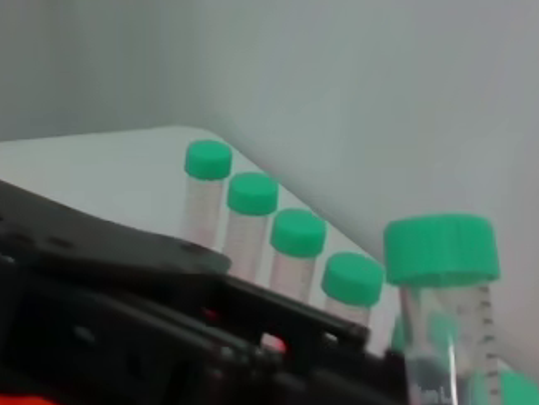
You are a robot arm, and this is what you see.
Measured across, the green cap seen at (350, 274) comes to 20 millimeters.
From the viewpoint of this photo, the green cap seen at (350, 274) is 358 millimeters away.
